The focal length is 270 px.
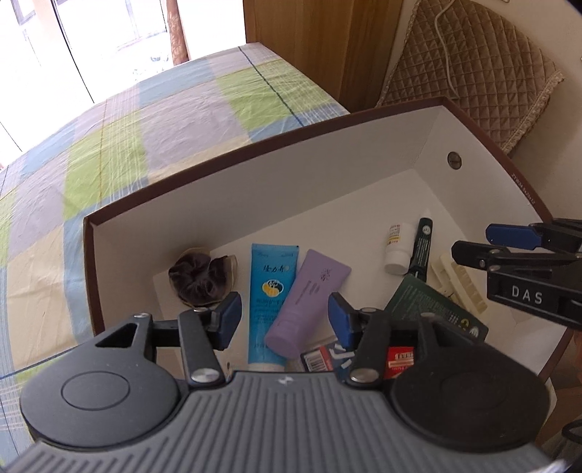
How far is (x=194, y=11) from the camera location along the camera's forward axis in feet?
2.288

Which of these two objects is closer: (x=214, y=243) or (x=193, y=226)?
(x=193, y=226)

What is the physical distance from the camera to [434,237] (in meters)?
0.274

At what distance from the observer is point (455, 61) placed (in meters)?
0.477

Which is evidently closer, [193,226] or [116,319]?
[116,319]

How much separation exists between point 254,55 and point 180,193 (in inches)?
17.24

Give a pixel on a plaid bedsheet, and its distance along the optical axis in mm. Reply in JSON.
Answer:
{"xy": [109, 153], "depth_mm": 342}

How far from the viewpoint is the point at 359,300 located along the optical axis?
24.3 cm

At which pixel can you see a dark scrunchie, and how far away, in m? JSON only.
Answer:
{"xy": [198, 278], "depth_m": 0.224}

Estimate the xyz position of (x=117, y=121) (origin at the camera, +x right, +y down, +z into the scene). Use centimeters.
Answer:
(-29.2, -19.3, 37.8)

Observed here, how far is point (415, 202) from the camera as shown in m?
0.295

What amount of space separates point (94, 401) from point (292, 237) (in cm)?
24.1

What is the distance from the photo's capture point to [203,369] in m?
0.063

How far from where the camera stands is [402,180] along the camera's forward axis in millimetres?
308

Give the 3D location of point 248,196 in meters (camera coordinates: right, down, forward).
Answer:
(-0.030, -0.029, 0.221)

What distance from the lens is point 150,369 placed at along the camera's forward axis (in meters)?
0.058

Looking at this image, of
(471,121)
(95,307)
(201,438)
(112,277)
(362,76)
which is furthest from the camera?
(362,76)

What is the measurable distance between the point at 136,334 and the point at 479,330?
26.0cm

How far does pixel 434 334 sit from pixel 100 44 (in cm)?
319.4

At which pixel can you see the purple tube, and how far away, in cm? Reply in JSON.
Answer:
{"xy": [307, 302], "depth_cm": 20.5}
